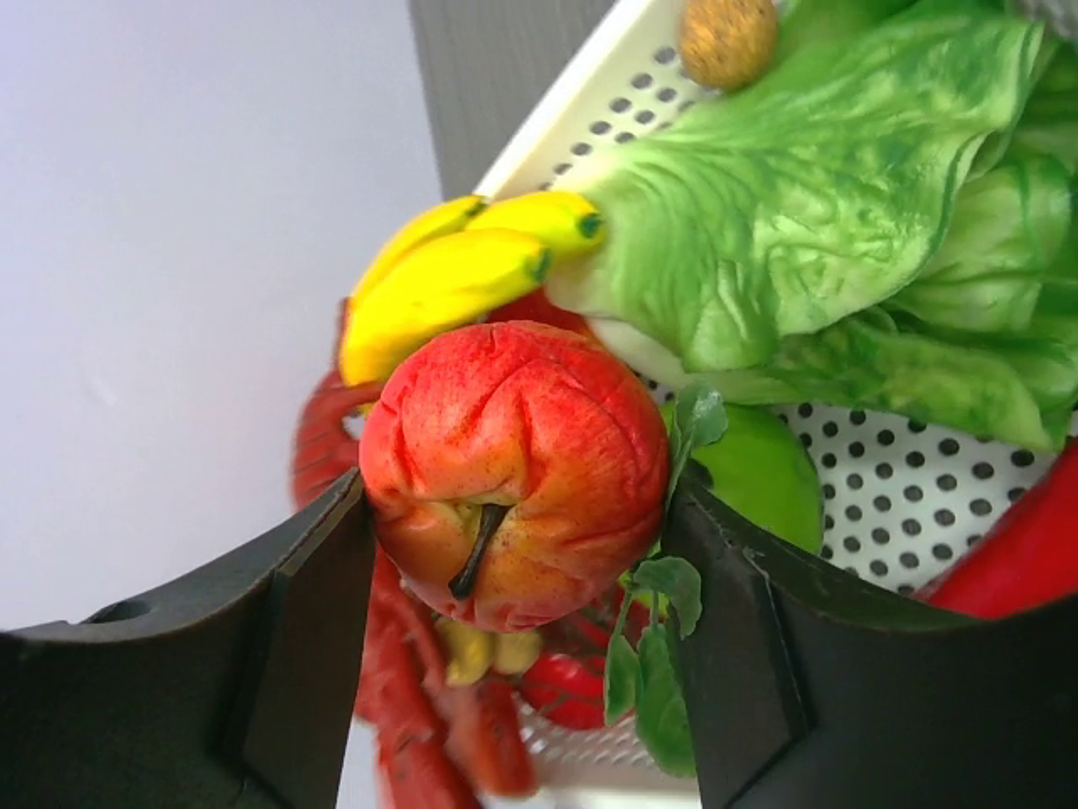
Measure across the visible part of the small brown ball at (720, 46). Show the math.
True span ≈ 2.7 cm
Opposite edges: (677, 46), (775, 46)
Span in pixels = 775 - 677 = 98 px
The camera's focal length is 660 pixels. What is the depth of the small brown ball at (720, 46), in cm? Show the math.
Depth = focal length · true span / span in pixels = 660 · 2.7 / 98 = 18.2 cm
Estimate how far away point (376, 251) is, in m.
0.42
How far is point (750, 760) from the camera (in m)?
0.09
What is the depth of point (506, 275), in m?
0.19
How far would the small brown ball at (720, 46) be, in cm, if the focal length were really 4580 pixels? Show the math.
Depth = focal length · true span / span in pixels = 4580 · 2.7 / 98 = 126.2 cm
